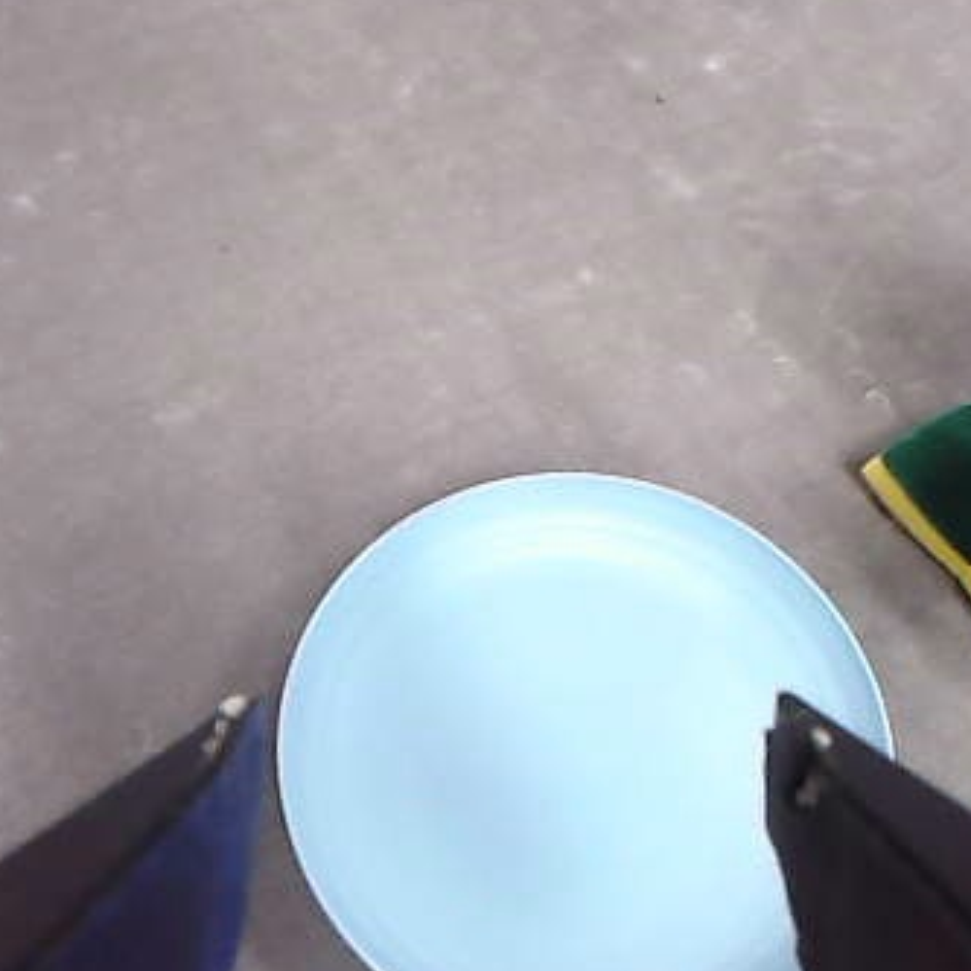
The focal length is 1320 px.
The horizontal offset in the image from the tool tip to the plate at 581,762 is 0.02m to the right.
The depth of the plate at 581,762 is 0.45m.
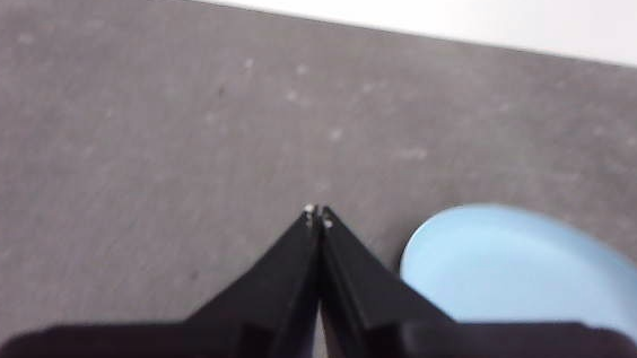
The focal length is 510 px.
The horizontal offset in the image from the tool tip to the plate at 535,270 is 0.17m to the right.
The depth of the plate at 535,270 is 0.39m.
